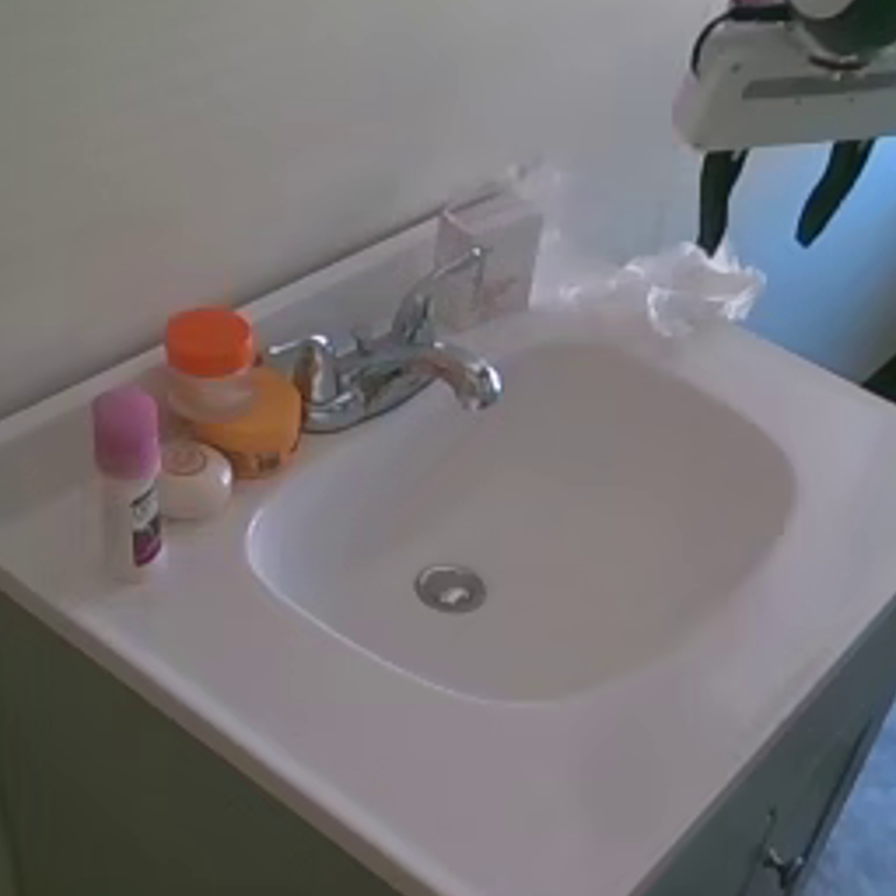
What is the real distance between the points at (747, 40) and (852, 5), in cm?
16.4
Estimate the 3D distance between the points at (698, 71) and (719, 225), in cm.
13.0
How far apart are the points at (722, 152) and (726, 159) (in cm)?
0.7
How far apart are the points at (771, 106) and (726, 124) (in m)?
0.03
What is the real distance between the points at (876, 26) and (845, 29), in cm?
1.7
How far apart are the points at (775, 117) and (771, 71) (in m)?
0.04
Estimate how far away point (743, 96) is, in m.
0.93
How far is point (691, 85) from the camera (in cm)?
92.4
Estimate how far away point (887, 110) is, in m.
0.98
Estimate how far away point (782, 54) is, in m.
0.91
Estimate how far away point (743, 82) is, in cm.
91.6
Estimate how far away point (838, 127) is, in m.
0.98
